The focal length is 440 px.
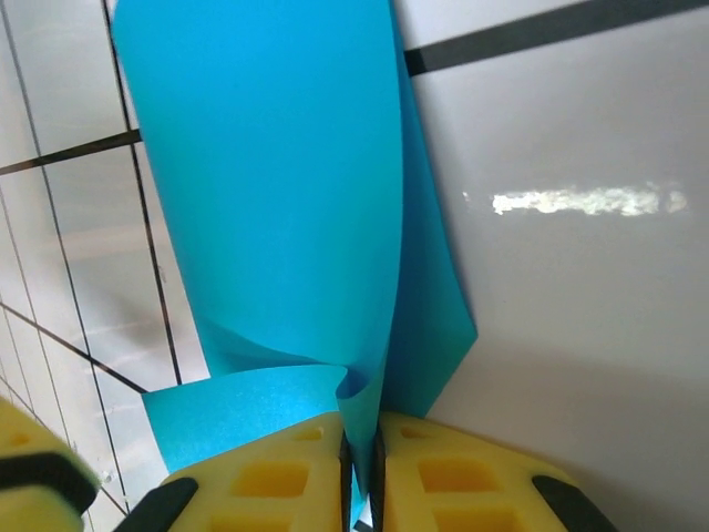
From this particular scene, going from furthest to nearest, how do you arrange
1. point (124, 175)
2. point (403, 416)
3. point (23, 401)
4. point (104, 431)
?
point (23, 401)
point (104, 431)
point (124, 175)
point (403, 416)

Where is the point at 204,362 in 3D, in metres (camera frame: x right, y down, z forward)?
(-0.048, 0.030, 0.141)

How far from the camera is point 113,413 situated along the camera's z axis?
222 mm

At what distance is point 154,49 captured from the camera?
0.115m

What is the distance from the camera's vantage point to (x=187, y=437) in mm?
131

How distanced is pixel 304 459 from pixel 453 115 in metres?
0.058

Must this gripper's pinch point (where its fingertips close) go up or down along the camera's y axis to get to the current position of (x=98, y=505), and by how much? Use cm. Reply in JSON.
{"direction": "down", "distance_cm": 12.9}

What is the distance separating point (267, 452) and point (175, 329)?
0.092 meters

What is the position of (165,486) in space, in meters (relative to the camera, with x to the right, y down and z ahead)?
(-0.027, 0.031, 0.063)

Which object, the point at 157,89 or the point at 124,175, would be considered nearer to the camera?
the point at 157,89

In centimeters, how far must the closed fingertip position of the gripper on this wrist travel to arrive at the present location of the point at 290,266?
3.9

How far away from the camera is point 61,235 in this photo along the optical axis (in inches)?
8.19

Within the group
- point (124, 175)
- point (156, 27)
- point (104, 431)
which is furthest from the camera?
point (104, 431)

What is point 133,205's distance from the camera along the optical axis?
14.8 centimetres

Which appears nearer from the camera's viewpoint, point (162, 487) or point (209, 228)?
point (162, 487)

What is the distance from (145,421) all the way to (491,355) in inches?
6.89

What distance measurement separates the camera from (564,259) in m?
0.061

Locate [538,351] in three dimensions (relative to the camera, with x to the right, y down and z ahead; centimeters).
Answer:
(2.8, 1.2, 6.7)

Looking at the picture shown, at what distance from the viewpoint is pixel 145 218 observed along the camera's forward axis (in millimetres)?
144

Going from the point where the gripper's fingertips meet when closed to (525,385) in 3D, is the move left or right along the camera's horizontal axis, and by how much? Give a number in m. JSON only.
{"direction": "right", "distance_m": 0.025}

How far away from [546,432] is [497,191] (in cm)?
3.9

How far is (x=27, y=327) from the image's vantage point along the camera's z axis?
31.4 centimetres

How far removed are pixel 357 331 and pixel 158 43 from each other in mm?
91

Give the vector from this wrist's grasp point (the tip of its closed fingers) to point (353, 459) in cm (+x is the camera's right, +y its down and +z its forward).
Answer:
(-0.2, 0.0, -1.4)

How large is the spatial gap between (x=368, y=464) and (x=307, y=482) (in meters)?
0.019

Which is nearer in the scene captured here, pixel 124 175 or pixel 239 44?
pixel 239 44

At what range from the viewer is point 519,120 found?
0.061m
